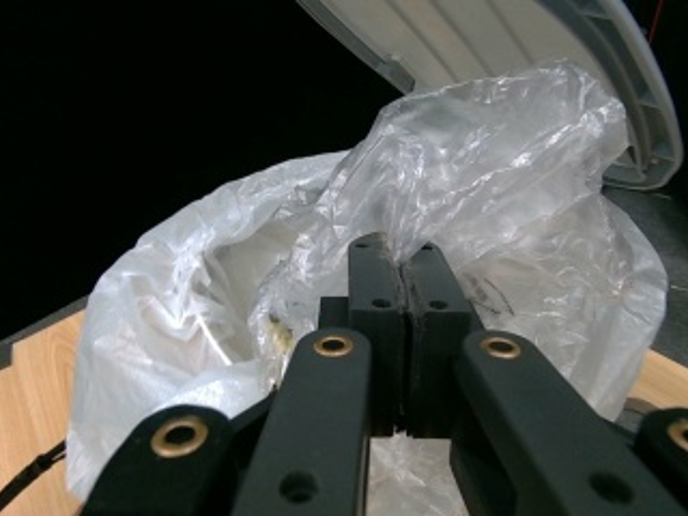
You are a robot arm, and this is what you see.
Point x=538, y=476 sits 5.0 centimetres from the camera.
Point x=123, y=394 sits 17.2 centimetres from the camera.
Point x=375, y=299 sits 8.5 centimetres from the camera.
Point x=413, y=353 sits 8.3 centimetres from the camera.
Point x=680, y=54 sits 134.1 centimetres from the camera.
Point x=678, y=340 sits 120.6 centimetres from the camera.
